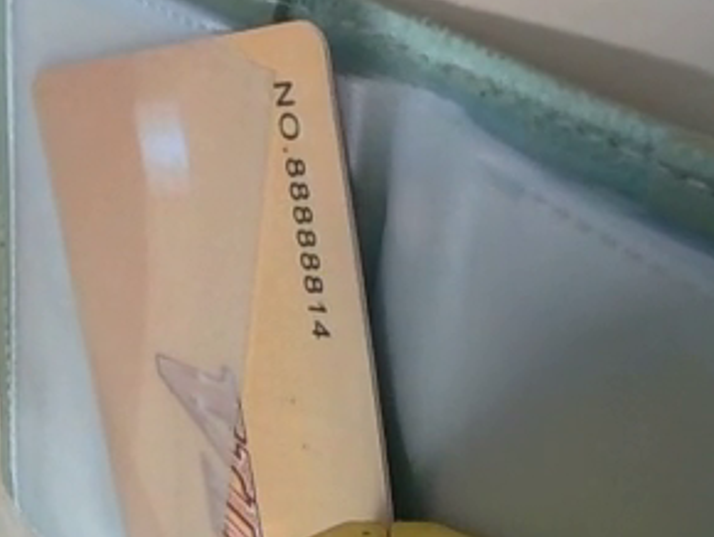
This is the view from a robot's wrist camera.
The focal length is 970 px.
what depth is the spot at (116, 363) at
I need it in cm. 12.5 centimeters
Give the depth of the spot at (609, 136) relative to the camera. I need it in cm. 7.0 centimeters
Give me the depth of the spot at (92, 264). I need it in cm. 12.3 centimeters
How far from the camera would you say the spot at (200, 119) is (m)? 0.097 meters
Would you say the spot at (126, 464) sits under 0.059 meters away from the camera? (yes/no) No
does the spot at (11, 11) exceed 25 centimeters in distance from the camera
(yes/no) No
